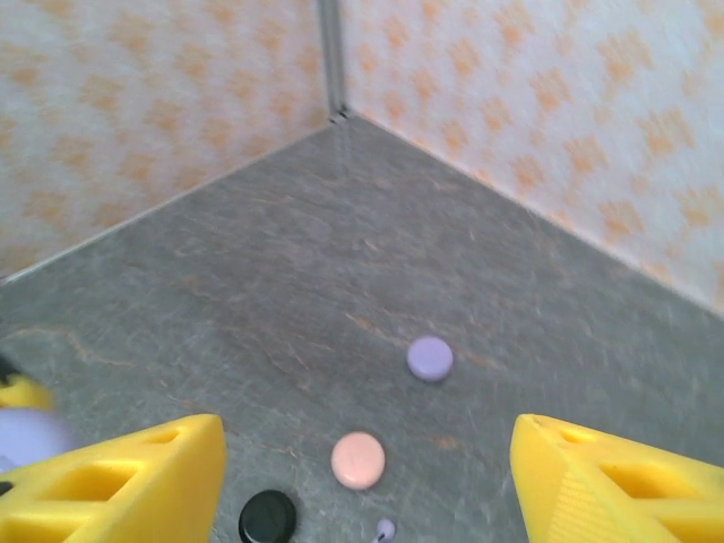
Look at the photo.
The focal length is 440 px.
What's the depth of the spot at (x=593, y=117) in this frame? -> ~21.0 in
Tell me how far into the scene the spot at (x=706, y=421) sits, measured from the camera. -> ~16.8 in
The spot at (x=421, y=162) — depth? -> ~29.1 in
